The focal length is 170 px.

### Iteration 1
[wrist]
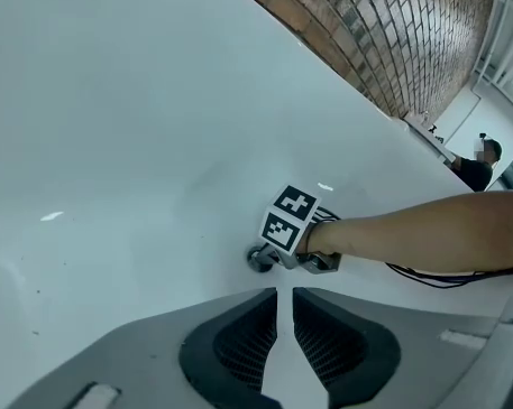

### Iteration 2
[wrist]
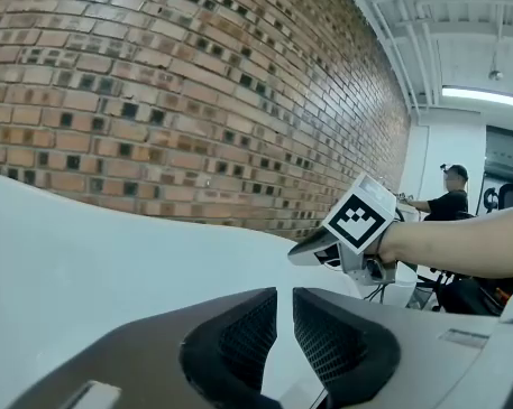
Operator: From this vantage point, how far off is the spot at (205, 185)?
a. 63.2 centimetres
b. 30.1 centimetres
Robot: a. 63.2 centimetres
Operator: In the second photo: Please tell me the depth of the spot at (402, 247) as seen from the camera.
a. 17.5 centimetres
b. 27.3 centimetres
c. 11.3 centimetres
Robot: a. 17.5 centimetres
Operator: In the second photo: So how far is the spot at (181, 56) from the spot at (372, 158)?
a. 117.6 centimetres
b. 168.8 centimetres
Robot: b. 168.8 centimetres
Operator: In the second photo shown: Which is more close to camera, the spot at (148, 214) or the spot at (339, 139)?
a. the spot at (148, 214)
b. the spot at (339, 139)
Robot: a. the spot at (148, 214)
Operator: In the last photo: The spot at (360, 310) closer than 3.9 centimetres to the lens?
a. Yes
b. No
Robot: b. No
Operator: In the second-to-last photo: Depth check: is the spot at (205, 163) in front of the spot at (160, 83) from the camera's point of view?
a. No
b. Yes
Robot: a. No
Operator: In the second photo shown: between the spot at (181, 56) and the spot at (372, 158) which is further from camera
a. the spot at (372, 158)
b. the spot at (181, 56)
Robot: a. the spot at (372, 158)
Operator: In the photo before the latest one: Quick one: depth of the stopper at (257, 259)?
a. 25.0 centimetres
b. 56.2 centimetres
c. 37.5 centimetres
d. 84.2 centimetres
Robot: c. 37.5 centimetres
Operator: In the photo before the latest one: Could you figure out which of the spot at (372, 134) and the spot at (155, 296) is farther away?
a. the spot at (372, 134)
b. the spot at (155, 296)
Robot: a. the spot at (372, 134)
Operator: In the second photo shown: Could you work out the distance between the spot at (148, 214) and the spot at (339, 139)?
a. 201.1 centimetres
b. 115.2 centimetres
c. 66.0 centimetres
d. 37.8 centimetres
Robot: b. 115.2 centimetres
